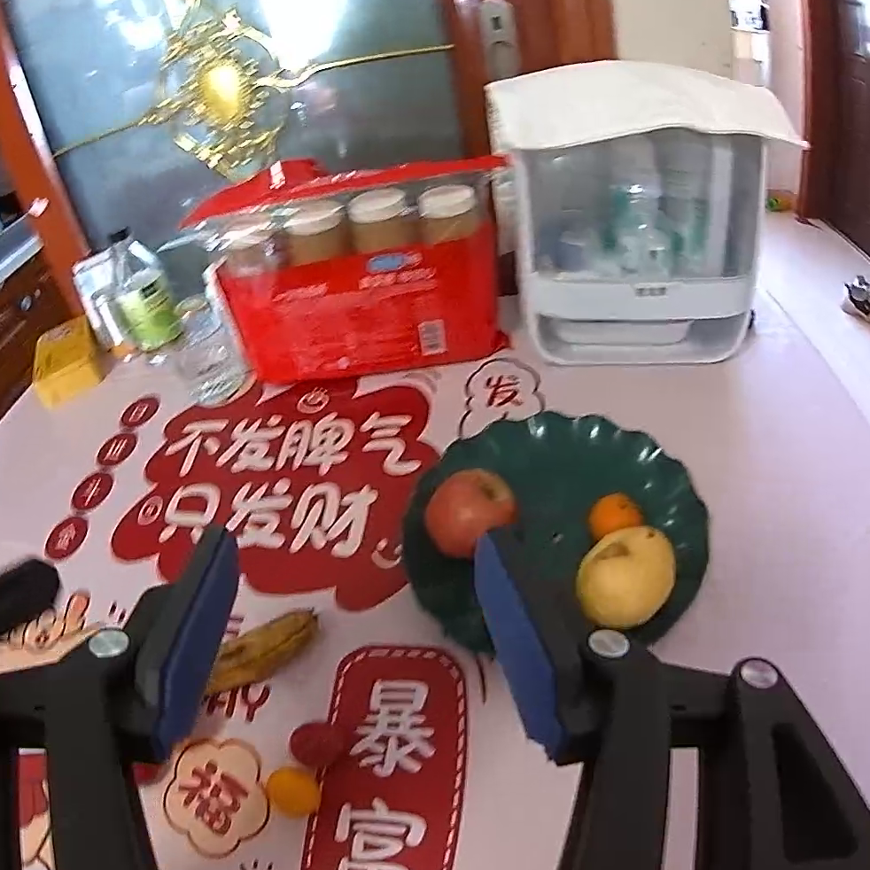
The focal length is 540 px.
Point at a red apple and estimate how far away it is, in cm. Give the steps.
Pixel: (467, 508)
Endpoints: (431, 541), (502, 480)
Span in the image = sqrt((502 - 431)^2 + (541 - 480)^2) = 94 px
Actual span ≈ 6.8 cm
Depth = focal length * actual span / span in the image = 540 * 6.8 / 94 = 39.1 cm
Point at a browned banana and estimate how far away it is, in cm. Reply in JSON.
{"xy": [267, 648], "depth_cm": 34.8}
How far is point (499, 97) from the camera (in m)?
0.409
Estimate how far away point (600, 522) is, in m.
0.364
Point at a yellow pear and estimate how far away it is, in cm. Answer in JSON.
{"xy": [625, 574], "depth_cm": 29.8}
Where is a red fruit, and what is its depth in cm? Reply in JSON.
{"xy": [314, 744], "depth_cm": 28.9}
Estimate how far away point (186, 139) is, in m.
0.649
